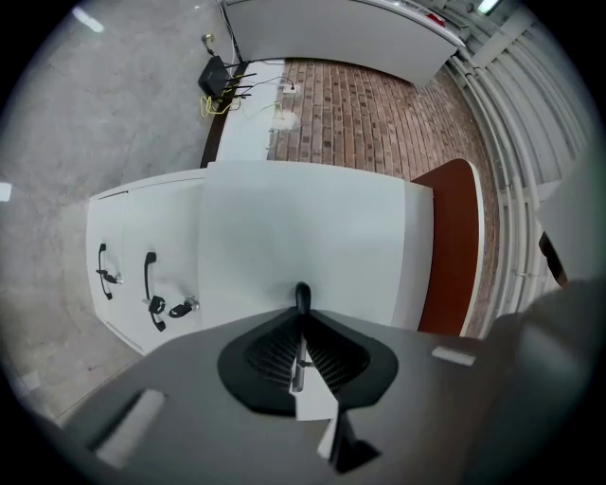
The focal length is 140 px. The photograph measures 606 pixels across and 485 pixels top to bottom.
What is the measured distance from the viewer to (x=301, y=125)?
69.2 centimetres

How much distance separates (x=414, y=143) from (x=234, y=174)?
1169 millimetres

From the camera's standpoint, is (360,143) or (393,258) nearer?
(393,258)

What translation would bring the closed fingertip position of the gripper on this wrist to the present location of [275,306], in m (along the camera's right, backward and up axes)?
(-0.031, -0.008, -0.003)

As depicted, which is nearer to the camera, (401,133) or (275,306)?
(275,306)

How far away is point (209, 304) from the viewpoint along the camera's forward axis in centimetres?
11.8

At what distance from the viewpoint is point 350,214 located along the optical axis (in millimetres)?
120

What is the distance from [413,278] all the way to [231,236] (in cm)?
19.0

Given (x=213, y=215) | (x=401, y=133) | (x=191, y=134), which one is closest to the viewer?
(x=213, y=215)

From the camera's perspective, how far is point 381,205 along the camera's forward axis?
120 millimetres

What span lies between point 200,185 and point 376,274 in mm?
212

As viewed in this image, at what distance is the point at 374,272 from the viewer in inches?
4.82

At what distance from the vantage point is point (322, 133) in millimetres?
695

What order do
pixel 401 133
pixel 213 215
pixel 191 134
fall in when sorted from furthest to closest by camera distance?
pixel 401 133
pixel 191 134
pixel 213 215

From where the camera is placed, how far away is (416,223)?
5.23 inches

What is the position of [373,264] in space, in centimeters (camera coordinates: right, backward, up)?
(6.6, -12.2, -2.1)

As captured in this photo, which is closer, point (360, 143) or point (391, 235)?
point (391, 235)

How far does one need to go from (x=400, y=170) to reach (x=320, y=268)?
928mm

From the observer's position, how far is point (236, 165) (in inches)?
4.56

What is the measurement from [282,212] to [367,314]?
12.4 centimetres

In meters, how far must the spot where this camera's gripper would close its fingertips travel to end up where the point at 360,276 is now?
0.05

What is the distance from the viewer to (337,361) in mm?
69

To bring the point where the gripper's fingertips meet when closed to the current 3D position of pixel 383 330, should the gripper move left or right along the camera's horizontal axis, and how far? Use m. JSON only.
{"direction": "right", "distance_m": 0.036}

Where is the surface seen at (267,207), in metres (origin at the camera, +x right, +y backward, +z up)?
(-0.029, -0.117, 0.029)

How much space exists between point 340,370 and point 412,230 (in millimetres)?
147

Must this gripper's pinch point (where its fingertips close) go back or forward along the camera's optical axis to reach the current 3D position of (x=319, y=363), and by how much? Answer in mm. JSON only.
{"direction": "back", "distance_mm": 26}

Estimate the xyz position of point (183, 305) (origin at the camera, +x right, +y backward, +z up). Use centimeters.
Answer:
(-13.9, -13.1, -7.5)
